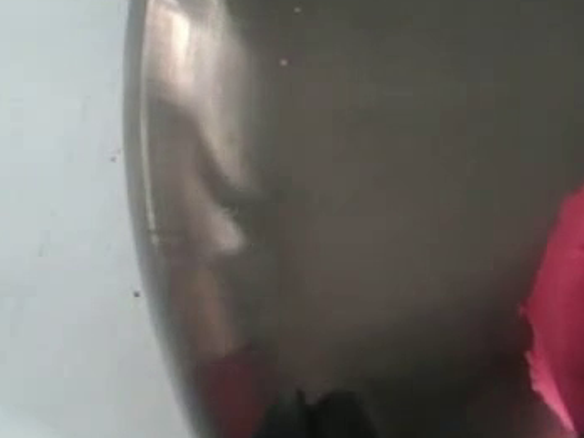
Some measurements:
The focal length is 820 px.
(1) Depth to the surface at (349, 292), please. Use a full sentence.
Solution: Seen from the camera, the surface at (349, 292) lies at a depth of 14 cm.
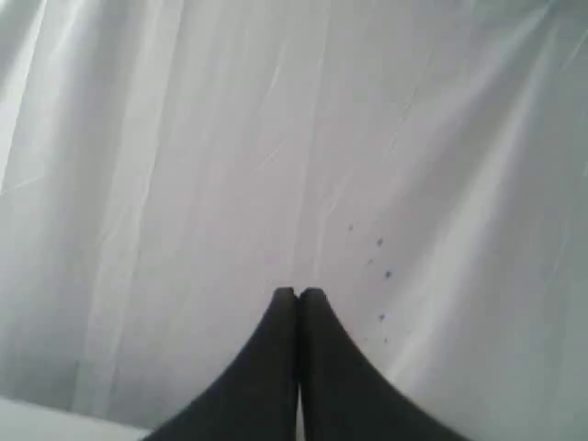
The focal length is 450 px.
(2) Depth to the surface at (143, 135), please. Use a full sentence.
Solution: Seen from the camera, the surface at (143, 135) lies at a depth of 63 cm.
